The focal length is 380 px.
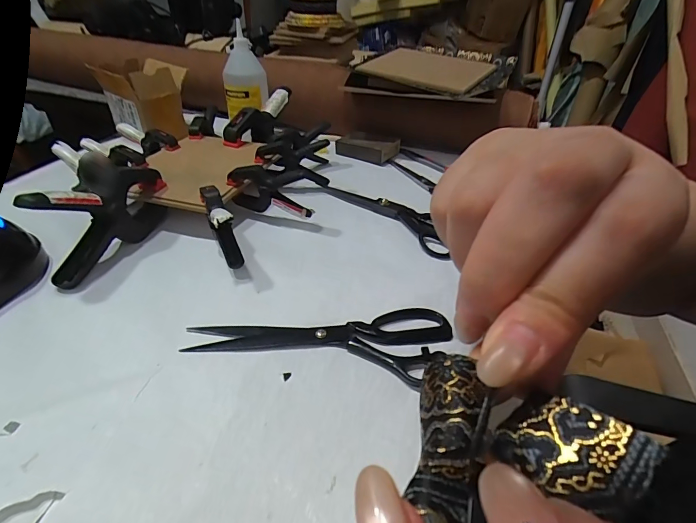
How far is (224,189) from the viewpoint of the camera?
19.65 inches

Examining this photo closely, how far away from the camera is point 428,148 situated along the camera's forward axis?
724mm

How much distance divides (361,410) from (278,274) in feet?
0.60

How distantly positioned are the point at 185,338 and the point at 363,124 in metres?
0.55

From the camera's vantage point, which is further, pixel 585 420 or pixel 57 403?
pixel 57 403

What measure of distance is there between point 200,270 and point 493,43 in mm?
2019

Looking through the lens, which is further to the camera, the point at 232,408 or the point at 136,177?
the point at 136,177

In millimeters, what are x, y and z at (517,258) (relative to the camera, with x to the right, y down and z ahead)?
(43, -1, 97)

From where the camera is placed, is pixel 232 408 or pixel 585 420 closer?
pixel 585 420

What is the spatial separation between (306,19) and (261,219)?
0.55m

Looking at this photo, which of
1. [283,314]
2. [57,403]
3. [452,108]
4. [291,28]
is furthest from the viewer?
[291,28]

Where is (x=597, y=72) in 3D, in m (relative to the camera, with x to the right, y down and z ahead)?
(0.989, -0.747, 1.519)

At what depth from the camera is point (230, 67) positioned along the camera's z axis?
0.66m

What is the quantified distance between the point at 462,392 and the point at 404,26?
2.32 meters

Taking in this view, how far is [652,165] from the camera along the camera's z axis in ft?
0.38

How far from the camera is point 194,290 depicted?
1.342 ft

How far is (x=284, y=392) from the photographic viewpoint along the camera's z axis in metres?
0.32

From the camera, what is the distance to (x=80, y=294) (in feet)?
1.29

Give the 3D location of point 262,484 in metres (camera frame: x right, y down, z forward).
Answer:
(-0.058, 0.152, 0.261)

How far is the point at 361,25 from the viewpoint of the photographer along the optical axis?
202.3 centimetres

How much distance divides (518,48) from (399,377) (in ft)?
7.24

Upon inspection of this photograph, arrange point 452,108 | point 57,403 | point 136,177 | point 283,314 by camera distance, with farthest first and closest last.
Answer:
point 452,108 → point 136,177 → point 283,314 → point 57,403

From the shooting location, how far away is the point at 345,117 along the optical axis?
74.0 centimetres
